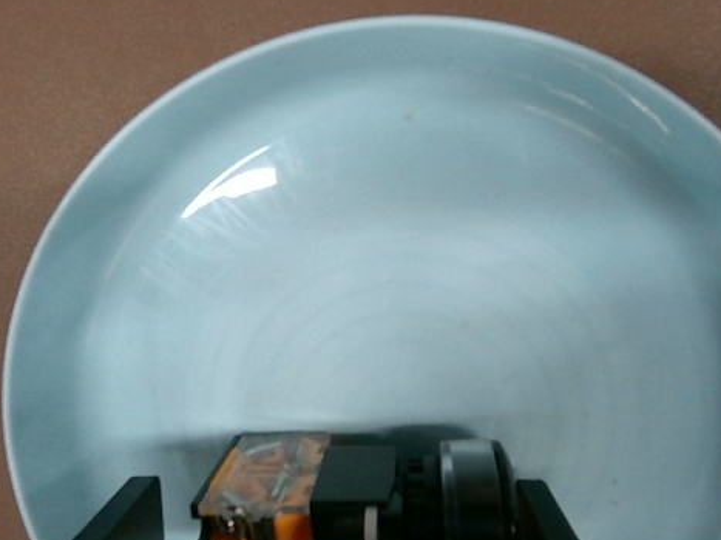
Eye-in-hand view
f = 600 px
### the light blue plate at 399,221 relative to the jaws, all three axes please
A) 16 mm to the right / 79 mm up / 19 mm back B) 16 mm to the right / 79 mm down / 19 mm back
A

